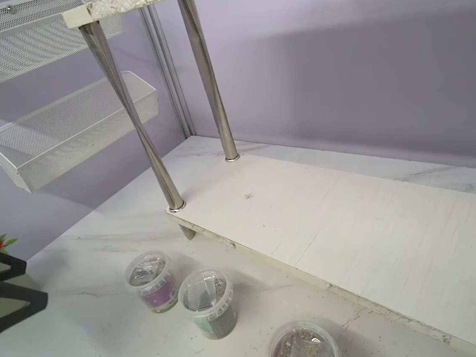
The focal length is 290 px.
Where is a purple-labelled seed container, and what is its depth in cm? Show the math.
Location: (150, 281)
Opposite edges: (144, 253), (157, 312)
Span in pixels = √((157 − 144)² + (312 − 253)²) = 60 px
True span ≈ 8.4 cm
Distance from the camera = focal length × true span ÷ span in pixels = 290 × 8.4 ÷ 60 = 40.6 cm
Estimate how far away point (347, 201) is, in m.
0.407
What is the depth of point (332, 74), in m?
0.572
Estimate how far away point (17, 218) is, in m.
0.630
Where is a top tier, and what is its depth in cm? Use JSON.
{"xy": [12, 47], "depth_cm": 46.7}
